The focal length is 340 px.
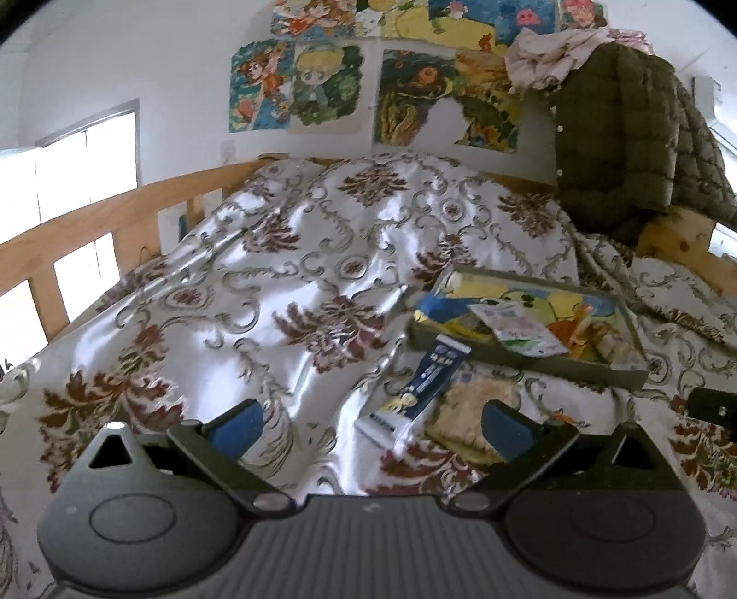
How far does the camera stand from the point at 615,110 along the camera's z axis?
619 millimetres

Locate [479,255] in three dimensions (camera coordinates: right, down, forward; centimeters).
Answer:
(22.5, -13.6, 69.6)

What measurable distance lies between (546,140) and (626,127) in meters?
0.48

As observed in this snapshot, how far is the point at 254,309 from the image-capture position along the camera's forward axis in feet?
1.35

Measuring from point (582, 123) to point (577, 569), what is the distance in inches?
42.43

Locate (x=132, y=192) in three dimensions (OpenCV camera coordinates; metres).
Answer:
(-0.405, -0.213, 0.441)

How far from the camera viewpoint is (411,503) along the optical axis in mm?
59

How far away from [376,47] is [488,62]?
41.0 cm

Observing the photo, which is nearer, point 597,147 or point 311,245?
point 311,245

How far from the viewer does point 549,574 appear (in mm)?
36

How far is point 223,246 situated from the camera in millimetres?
535

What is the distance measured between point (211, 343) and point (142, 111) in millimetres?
1441

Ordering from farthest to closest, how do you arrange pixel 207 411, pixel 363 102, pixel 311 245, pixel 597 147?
pixel 363 102 > pixel 597 147 > pixel 311 245 > pixel 207 411

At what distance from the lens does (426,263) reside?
673 mm

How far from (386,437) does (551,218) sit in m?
0.85

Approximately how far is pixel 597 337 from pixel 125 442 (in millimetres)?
548

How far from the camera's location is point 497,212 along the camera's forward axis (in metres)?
0.76

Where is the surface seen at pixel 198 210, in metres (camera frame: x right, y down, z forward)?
(-0.402, -0.249, 0.683)

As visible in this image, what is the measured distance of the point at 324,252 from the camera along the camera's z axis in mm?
641

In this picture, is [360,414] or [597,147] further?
[597,147]

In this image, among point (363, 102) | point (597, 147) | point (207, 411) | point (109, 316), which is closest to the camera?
point (207, 411)

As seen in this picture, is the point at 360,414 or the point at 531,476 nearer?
the point at 531,476

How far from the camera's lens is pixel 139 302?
34.7 cm
